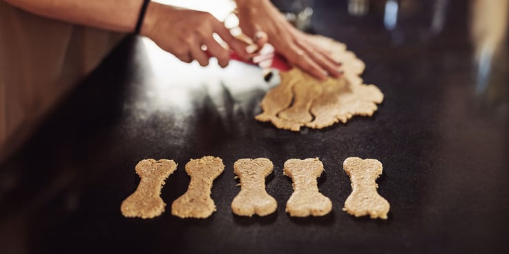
Does the bone-shaped cookie at 365,188 have a width larger than 20 mm? (Y/N)
Y.
Does the raw cookie dough at 320,94 measure less than 100 mm from side to side? (Y/N)
N.
